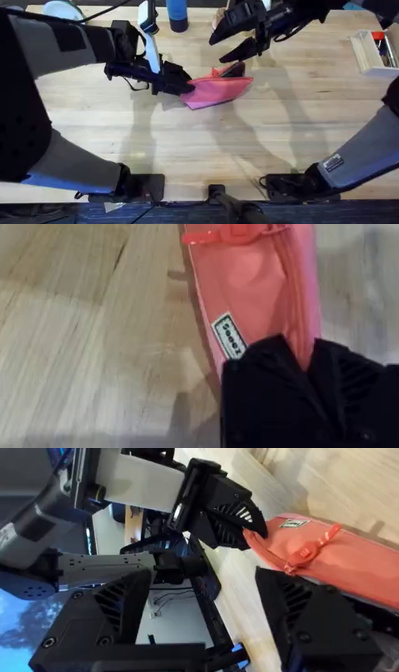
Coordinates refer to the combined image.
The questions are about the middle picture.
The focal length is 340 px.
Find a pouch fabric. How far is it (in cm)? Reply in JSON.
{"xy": [277, 301], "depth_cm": 20.5}
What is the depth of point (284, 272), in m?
0.209
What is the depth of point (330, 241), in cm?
34.8
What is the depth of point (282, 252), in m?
0.214
